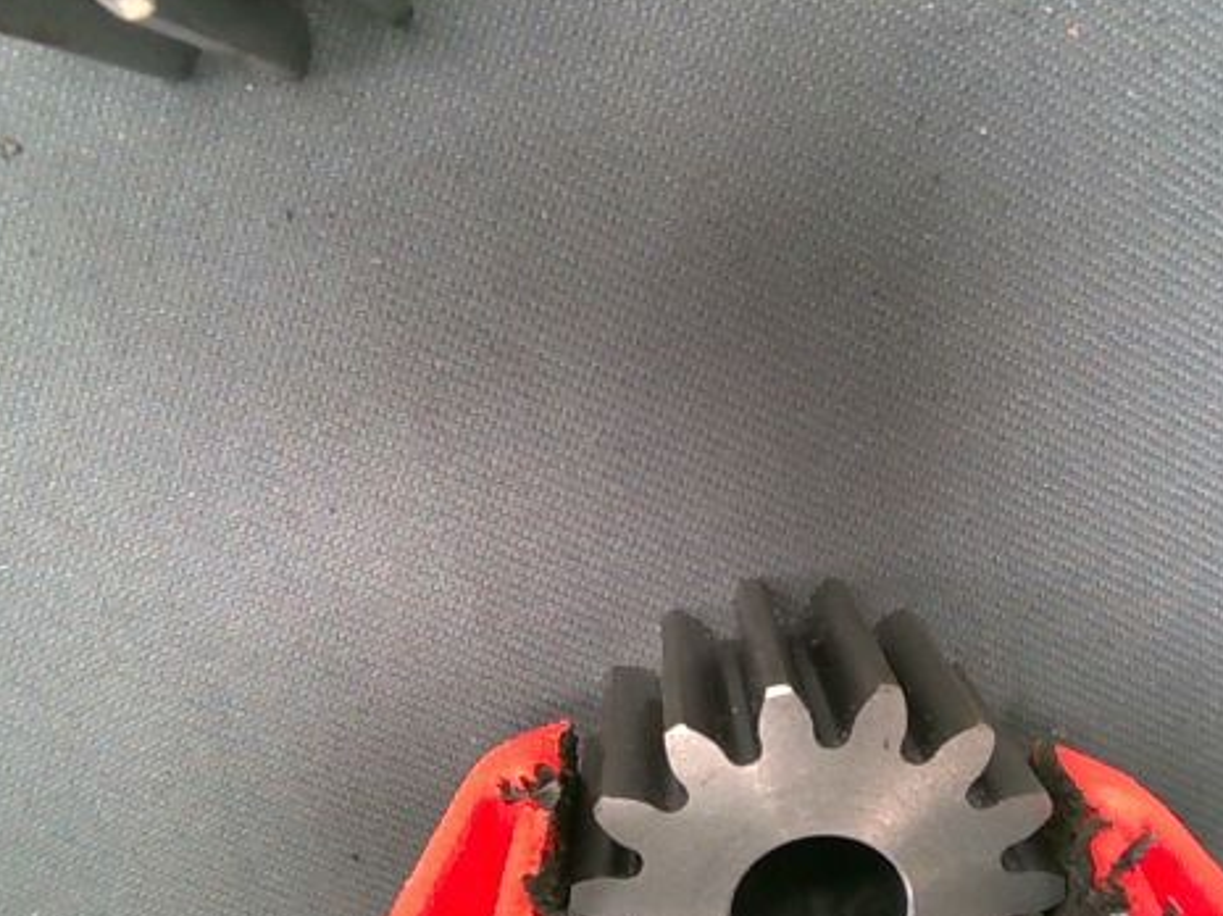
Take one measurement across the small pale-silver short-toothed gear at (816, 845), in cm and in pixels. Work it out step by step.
Actual size ≈ 3.5 cm
Edges: (586, 853), (1025, 839)
Size in pixels = √((1025 - 586)² + (853 - 839)²) = 439 px
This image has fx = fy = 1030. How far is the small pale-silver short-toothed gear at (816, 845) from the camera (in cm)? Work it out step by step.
Distance from the camera = focal length × actual size / size in pixels = 1030 × 3.5 / 439 = 8.2 cm
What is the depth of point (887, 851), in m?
0.080
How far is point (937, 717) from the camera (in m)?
0.082
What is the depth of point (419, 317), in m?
0.093
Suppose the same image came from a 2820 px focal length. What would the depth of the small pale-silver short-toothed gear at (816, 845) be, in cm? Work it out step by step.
Distance from the camera = focal length × actual size / size in pixels = 2820 × 3.5 / 439 = 22.5 cm
